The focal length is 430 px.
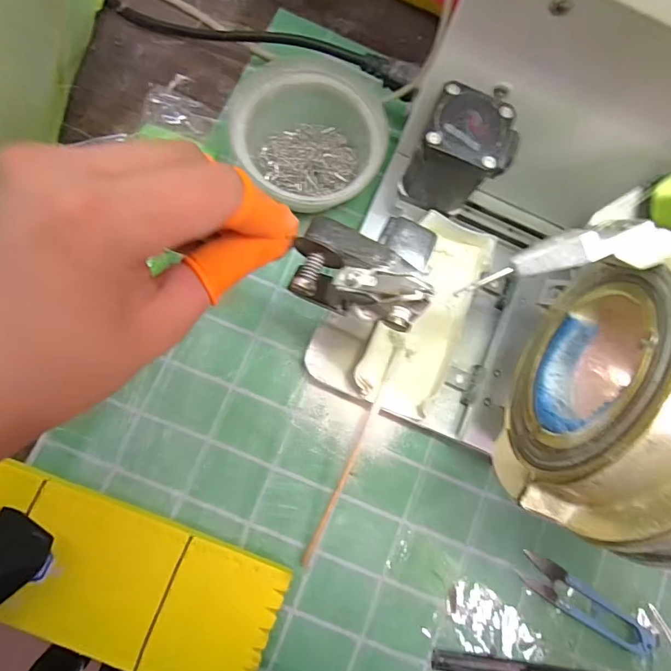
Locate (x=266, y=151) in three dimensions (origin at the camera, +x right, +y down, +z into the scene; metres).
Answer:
(-0.049, -0.130, 0.305)

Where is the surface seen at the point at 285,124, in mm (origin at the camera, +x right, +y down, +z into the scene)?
(-36, -154, 316)

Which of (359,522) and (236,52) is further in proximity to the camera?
(236,52)

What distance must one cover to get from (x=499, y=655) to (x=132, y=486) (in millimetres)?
267

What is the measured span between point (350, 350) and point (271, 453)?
0.09 m

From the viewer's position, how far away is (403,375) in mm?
290

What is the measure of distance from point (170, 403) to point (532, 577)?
0.28 m

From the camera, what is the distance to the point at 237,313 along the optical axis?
306 millimetres

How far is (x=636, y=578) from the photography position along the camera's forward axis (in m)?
0.31

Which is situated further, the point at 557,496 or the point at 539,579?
the point at 539,579

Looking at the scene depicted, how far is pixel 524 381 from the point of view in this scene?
206mm

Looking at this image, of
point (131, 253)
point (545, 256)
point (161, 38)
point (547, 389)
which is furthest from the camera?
point (161, 38)

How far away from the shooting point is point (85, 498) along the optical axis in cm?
27.1

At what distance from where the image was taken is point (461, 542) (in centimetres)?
29.9

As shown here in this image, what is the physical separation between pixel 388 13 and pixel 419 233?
0.27 metres

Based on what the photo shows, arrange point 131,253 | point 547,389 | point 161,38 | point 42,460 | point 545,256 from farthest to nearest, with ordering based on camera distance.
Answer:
point 161,38 → point 42,460 → point 547,389 → point 545,256 → point 131,253

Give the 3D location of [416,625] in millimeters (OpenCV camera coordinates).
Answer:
(54, 193, 288)

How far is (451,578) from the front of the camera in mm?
295

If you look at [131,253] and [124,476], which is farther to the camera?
[124,476]

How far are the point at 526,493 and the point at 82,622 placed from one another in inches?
10.19

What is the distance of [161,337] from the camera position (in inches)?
6.58

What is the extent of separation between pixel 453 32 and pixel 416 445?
9.69 inches

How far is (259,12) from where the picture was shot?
34.3 cm
